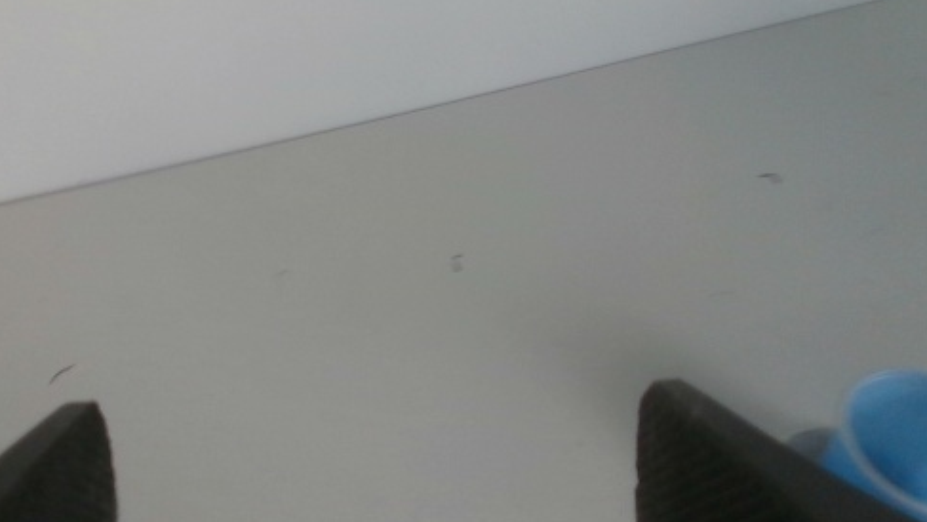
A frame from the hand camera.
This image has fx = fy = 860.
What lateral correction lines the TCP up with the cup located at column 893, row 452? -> Looks like 26.4 cm right.
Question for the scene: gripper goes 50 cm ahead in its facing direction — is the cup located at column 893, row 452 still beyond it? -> No.
